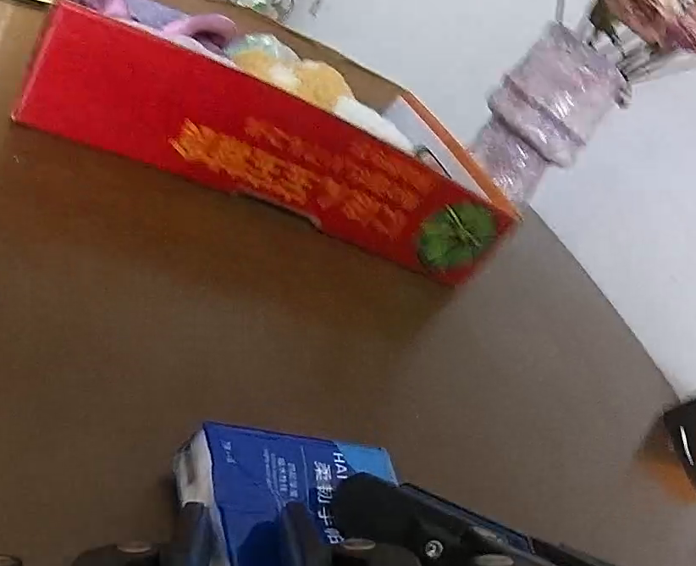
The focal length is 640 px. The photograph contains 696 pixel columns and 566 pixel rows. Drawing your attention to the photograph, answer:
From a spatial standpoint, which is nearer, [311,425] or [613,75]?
[311,425]

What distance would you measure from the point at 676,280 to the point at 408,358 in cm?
60.5

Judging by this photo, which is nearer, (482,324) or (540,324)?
(482,324)

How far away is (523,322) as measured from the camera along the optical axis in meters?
0.510

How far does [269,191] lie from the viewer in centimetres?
36.1

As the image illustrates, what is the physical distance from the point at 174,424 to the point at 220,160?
0.585 ft

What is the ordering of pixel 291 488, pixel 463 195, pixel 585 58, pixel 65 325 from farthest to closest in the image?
pixel 585 58 → pixel 463 195 → pixel 65 325 → pixel 291 488

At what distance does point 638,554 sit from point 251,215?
1.027 feet

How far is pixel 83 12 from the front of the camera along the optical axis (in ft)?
0.857

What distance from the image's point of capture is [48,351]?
19.3cm

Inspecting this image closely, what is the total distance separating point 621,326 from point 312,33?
4.867 feet

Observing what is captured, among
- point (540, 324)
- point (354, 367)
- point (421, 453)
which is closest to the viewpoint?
point (421, 453)

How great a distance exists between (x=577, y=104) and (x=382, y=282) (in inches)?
18.66

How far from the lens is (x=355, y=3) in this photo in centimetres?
176.2

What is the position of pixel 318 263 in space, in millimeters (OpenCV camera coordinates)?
(-16, -11, 359)

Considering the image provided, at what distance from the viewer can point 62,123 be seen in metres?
0.296

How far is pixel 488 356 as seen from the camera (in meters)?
0.409

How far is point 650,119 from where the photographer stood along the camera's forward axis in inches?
34.10

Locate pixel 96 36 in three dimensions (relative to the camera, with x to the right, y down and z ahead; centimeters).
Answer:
(-11.4, -12.2, 27.1)

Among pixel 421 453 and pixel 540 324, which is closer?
pixel 421 453

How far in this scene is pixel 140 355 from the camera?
21.8 centimetres

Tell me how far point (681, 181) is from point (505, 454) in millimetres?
663

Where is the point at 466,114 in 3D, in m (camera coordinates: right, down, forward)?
(0.248, -0.344, 1.254)
